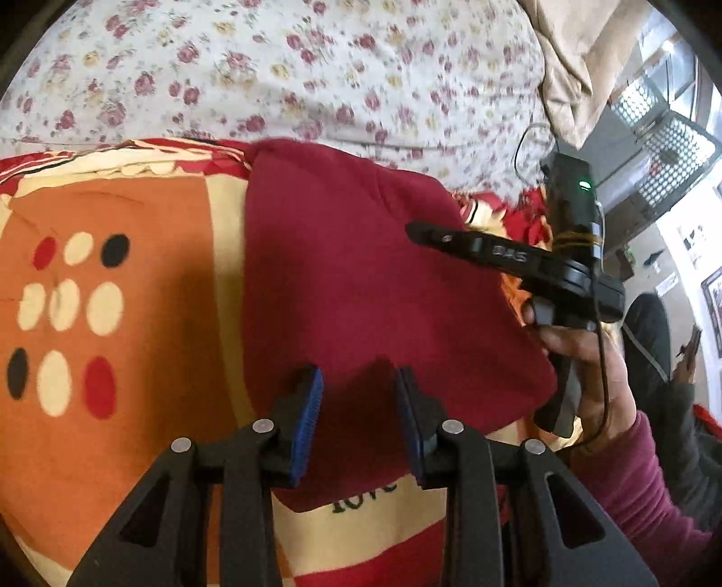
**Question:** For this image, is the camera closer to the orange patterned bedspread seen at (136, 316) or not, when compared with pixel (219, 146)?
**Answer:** Yes

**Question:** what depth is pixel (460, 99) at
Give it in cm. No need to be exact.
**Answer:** About 39 cm

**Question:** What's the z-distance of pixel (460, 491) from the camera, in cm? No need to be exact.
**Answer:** About 5 cm

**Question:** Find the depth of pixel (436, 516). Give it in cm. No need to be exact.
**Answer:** About 16 cm

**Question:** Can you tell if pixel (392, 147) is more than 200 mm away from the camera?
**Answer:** Yes

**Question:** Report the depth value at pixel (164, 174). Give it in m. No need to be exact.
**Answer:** About 0.21 m

